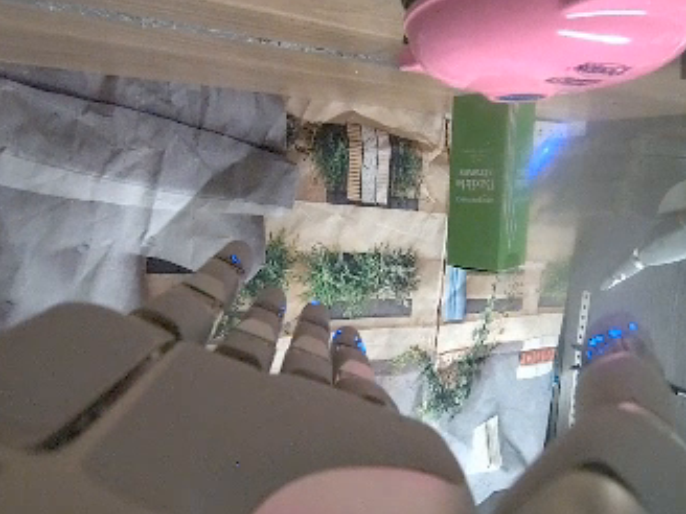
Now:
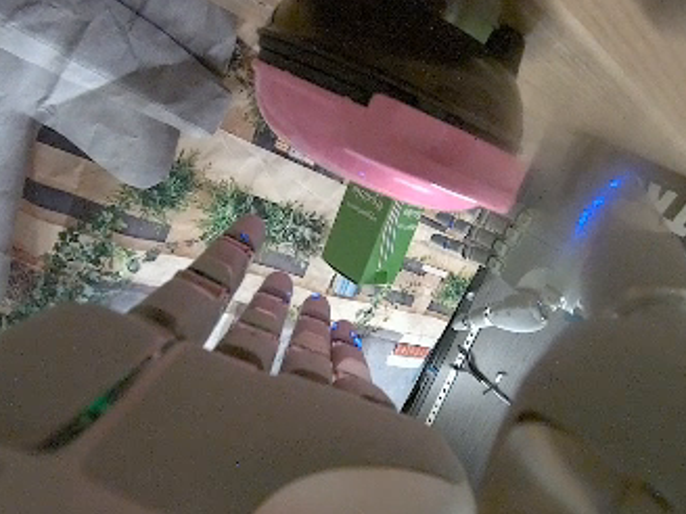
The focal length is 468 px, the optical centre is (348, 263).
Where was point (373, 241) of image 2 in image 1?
[497, 222]
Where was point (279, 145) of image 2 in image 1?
[351, 196]
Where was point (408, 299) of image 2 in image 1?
[517, 303]
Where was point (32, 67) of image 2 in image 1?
[129, 209]
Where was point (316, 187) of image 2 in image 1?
[395, 223]
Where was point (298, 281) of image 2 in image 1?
[406, 321]
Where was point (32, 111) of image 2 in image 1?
[137, 249]
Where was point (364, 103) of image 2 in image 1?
out of view
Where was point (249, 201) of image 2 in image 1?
[340, 259]
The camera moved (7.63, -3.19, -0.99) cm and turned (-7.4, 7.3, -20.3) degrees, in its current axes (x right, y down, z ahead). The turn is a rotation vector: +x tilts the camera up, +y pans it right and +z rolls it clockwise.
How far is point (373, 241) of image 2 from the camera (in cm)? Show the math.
Same point in image 1: (497, 222)
Lens distortion: small
Corrected for the turn = (497, 222) rotated by (7.4, -7.3, 20.3) degrees = (451, 207)
Disparity in x = 451 − 373 = 78 px
Pixels from centre = 451 − 348 = 103 px
Depth = (focal length × move right − pixels from centre × move ahead) / disparity = (468 × 7.63 − 103 × (-0.99)) / 78 = (3570.84 − (-101.97)) / 78 = 3672.81 / 78 = 47.1 cm
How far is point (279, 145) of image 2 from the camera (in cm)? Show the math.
Same point in image 1: (351, 196)
Lens distortion: small, but non-square pixels can throw off triangulation
Depth ≈ 78.2 cm
